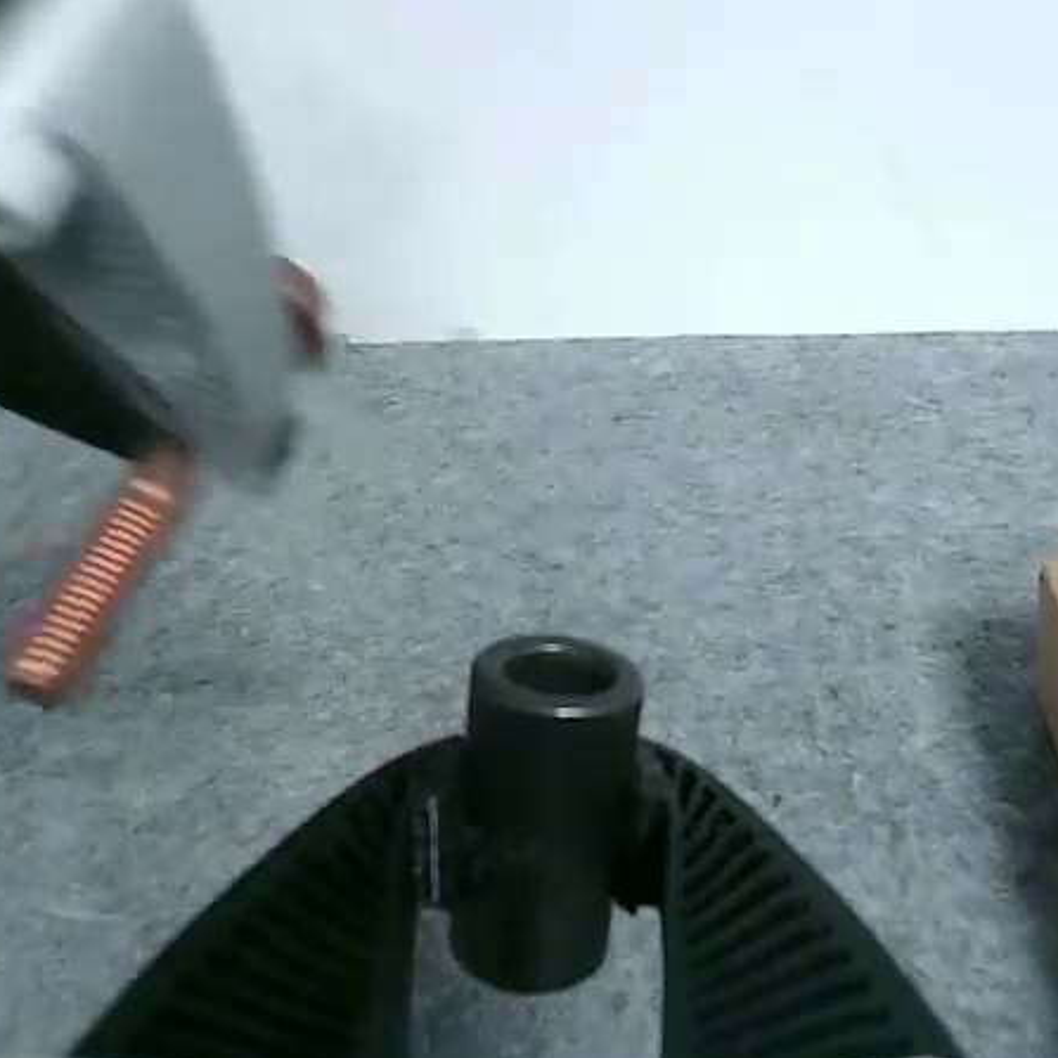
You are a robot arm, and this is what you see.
[request] If arms enter from the left and right edges of the photo and the nearer arm always does the grasp, should the left arm take the held bolt at column 88, row 588?
[reply] yes
[request] If you stood beside the camera facing the same way as the lens, which side is the held bolt at column 88, row 588 on, right or left?
[reply] left
